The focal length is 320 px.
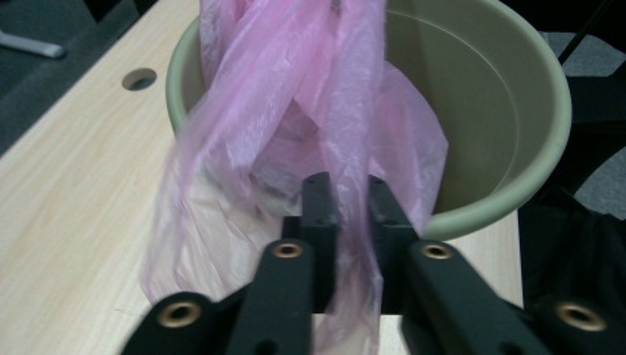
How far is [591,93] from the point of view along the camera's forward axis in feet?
1.46

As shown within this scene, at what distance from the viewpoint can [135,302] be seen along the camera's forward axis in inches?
11.71

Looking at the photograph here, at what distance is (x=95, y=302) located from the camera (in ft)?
0.98

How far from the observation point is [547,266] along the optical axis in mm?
418

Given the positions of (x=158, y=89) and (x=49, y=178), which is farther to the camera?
(x=158, y=89)

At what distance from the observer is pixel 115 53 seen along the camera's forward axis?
498 millimetres

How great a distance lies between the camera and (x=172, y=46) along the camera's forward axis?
0.51m

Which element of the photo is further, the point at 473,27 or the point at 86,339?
the point at 86,339

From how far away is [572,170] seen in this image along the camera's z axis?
0.55m

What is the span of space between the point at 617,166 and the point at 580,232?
1.07 meters

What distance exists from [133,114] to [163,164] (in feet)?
0.34

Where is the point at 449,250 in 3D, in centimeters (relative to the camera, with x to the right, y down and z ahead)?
(3.0, 1.6, 7.1)

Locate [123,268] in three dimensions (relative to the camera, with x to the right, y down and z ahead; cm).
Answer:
(-18.8, 8.9, 31.5)

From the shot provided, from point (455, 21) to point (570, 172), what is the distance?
484 millimetres

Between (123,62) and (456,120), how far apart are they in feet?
1.59

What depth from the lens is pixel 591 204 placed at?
42.18 inches

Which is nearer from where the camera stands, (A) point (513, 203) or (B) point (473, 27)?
(A) point (513, 203)

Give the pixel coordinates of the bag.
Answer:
(325, 111)
